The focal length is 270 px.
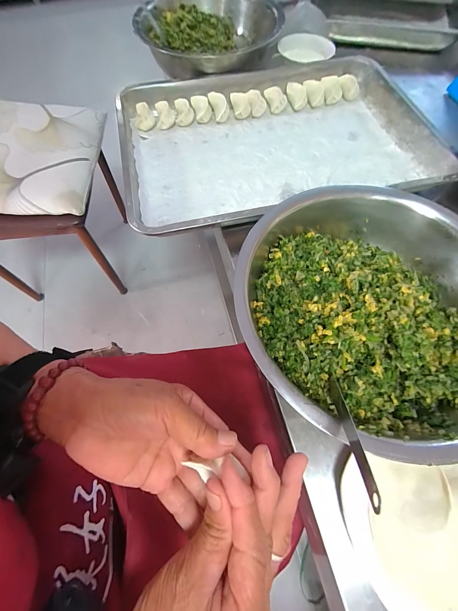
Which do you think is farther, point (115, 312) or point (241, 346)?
point (115, 312)

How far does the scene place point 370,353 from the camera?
266 mm

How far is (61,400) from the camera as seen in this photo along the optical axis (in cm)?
18.5

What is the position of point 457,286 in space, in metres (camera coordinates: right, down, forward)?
(0.255, -0.022, 0.314)

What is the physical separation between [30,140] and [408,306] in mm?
855

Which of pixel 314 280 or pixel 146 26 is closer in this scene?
pixel 314 280

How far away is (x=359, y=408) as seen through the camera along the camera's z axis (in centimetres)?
25.7

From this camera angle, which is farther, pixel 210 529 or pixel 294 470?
pixel 294 470

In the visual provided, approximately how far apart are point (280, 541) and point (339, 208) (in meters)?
0.329

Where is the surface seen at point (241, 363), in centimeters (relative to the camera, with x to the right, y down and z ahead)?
(1.8, 9.1, 42.9)

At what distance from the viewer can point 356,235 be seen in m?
0.356

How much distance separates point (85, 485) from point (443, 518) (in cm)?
31.3

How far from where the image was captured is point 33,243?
1000mm

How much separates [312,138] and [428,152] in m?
0.175

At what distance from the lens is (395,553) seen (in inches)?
9.69

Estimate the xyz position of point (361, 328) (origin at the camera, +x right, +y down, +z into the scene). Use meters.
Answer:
(0.121, 0.020, 0.252)

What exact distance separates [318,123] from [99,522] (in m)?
0.648

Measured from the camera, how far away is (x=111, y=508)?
259 millimetres

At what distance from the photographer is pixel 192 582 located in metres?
0.158

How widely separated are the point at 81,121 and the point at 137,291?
0.549m

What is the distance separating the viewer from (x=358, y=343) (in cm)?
25.9

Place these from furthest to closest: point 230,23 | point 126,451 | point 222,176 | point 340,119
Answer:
1. point 230,23
2. point 340,119
3. point 222,176
4. point 126,451

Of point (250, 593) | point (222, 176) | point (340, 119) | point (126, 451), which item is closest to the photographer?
point (250, 593)
